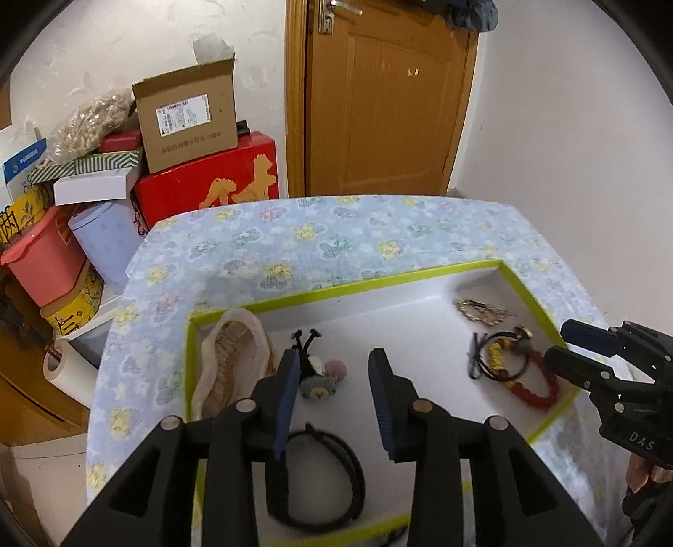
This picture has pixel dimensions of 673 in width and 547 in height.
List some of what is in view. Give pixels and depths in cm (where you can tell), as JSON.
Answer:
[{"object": "charm hair tie", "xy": [320, 375]}, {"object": "gold hair clip", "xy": [484, 312], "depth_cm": 20.3}, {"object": "wooden door", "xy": [387, 97], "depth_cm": 75.3}, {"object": "pink bin", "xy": [46, 261]}, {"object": "wide black band", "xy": [324, 476]}, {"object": "red bead bracelet", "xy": [534, 389]}]

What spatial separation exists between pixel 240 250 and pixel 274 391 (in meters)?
0.200

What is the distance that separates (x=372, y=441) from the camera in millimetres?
138

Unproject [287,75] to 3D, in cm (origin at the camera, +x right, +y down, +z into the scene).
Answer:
(-13.8, -65.0, 58.2)

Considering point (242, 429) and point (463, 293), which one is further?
point (463, 293)

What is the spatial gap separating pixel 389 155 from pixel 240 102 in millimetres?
632

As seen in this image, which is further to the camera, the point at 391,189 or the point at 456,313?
the point at 391,189

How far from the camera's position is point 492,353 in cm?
17.4

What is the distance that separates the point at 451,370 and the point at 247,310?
0.492ft

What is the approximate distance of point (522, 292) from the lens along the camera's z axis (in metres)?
0.195

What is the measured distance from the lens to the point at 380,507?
10.8 centimetres

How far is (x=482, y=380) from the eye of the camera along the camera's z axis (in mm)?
164

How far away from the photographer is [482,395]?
15.6 cm

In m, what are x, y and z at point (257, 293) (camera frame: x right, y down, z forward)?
(-0.065, 0.004, 0.217)

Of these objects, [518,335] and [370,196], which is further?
[370,196]

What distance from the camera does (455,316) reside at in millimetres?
204

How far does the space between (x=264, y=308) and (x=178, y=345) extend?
8.3 centimetres

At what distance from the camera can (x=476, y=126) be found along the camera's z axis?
100.3 centimetres
